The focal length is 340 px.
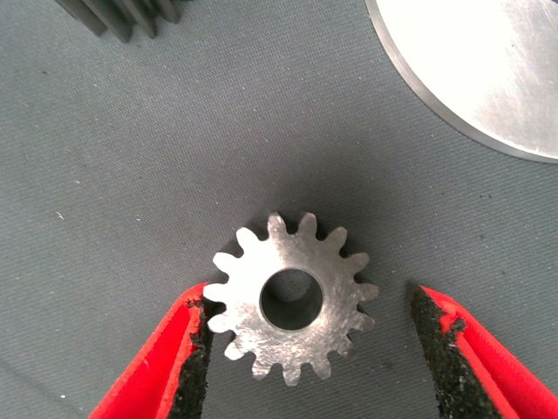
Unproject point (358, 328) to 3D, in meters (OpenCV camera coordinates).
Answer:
(0.020, 0.031, 0.091)

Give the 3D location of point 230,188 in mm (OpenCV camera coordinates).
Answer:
(-16, -7, 100)

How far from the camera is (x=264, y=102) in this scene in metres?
0.100

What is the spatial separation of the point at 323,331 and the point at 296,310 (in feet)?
0.035

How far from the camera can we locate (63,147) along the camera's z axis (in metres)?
0.098

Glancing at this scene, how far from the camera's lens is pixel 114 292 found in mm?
100

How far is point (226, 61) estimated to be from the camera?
0.099 m

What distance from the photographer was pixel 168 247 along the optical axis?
99 millimetres

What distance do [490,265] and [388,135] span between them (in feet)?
0.169

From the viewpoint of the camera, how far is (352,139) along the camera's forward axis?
101 millimetres

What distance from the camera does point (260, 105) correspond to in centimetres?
10.0

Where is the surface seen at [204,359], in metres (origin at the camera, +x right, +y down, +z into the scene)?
(-0.019, 0.035, 0.080)

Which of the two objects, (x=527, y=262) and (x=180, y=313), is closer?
(x=180, y=313)

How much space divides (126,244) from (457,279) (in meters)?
0.101

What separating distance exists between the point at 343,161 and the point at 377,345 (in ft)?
0.184

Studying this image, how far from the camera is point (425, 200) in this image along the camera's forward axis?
0.338 ft

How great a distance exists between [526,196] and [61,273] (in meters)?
0.143

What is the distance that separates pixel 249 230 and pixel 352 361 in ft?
0.167

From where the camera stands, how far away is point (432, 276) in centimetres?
10.3
